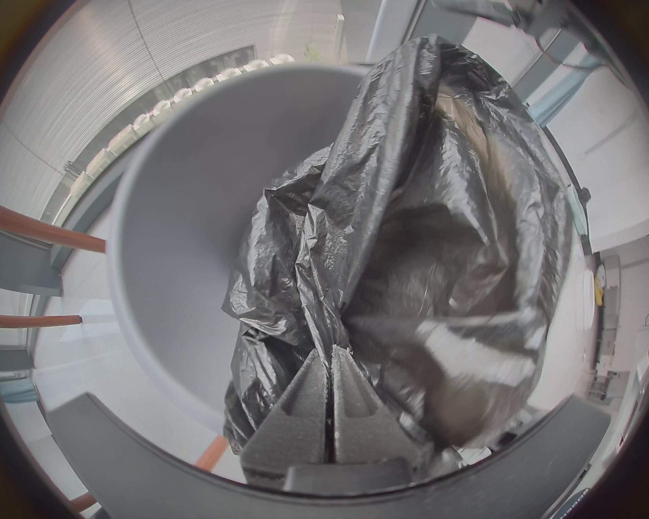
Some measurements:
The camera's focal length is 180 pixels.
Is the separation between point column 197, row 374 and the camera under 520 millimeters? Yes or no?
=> yes
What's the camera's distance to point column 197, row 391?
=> 225 millimeters
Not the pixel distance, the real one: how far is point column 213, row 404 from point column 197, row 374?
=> 68 millimeters
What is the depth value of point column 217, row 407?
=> 225 millimeters
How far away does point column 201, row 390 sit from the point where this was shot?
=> 226 millimeters
